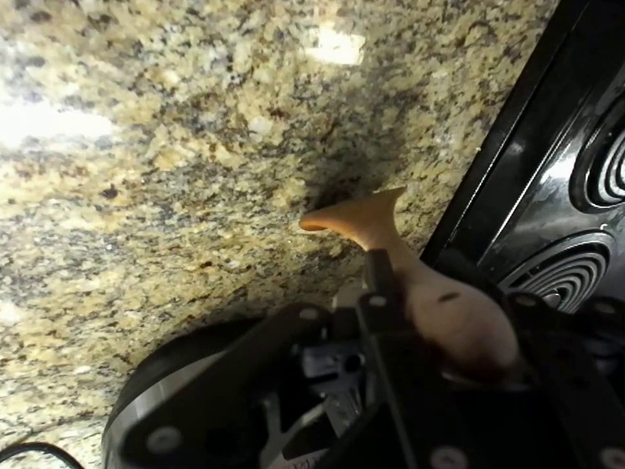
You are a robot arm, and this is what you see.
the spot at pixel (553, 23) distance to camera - 352 mm
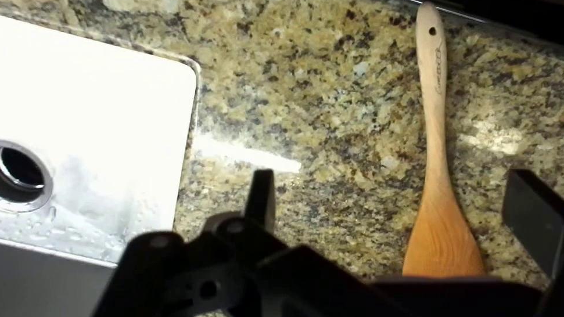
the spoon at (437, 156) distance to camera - 359 mm
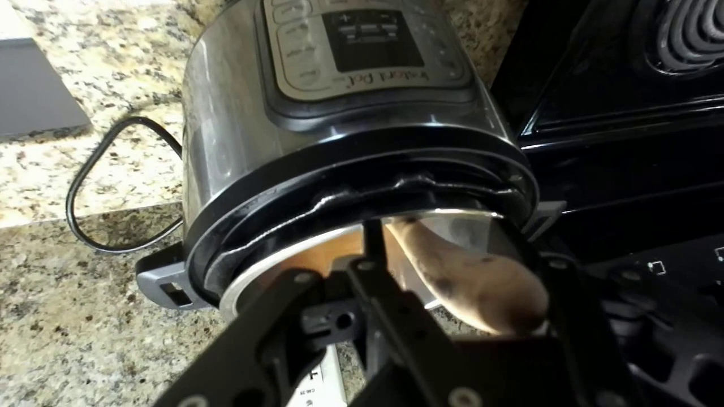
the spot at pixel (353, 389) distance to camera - 407 mm
